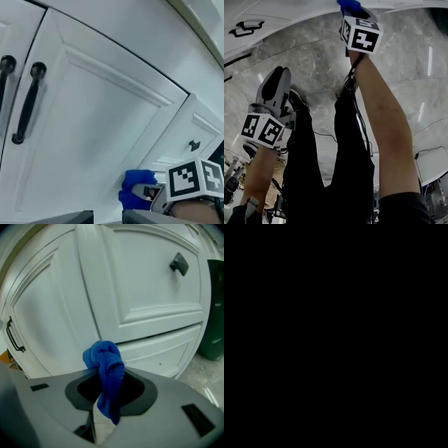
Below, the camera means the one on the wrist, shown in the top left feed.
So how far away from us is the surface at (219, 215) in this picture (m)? 0.172 m
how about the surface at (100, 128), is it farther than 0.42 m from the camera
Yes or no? no
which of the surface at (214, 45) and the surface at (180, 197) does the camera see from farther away the surface at (214, 45)
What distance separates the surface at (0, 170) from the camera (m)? 0.226 m
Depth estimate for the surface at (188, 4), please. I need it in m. 0.197 m
